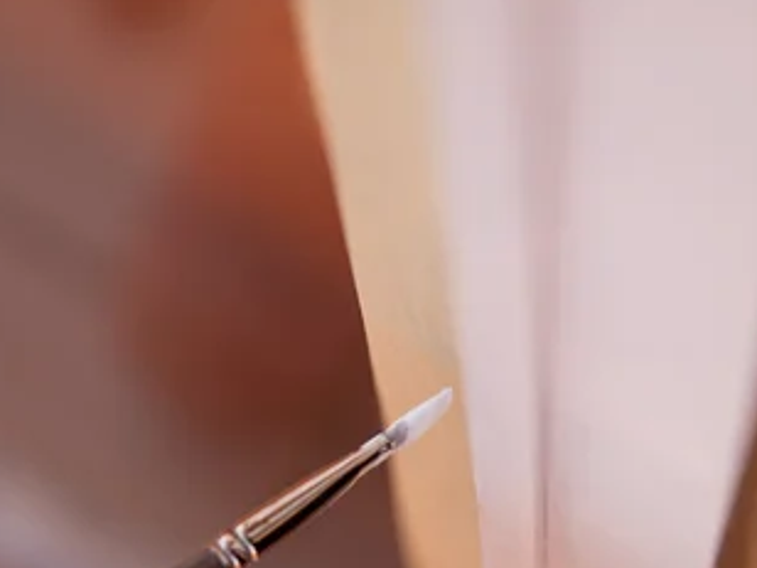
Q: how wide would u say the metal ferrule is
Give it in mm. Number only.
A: 5
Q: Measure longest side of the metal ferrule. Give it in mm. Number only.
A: 33
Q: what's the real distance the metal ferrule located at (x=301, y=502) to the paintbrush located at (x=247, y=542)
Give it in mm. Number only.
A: 11
